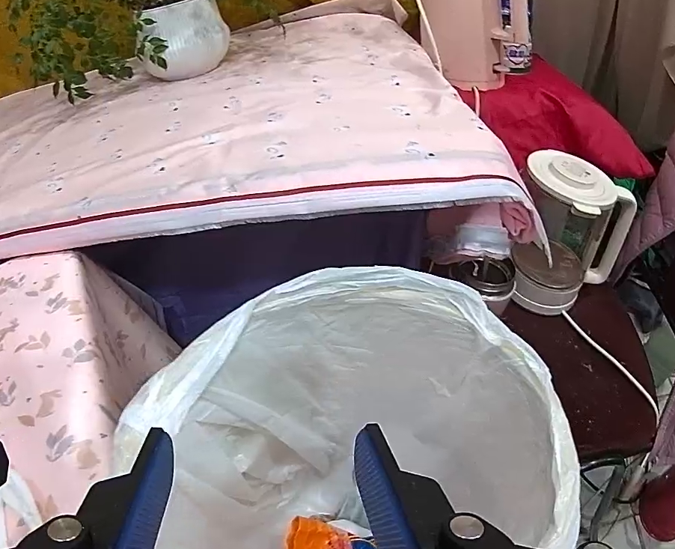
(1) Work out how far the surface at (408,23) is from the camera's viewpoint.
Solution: 0.821 metres, roughly.
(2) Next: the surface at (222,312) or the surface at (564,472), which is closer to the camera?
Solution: The surface at (564,472) is nearer.
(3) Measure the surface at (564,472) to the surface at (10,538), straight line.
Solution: Close to 0.312 metres.
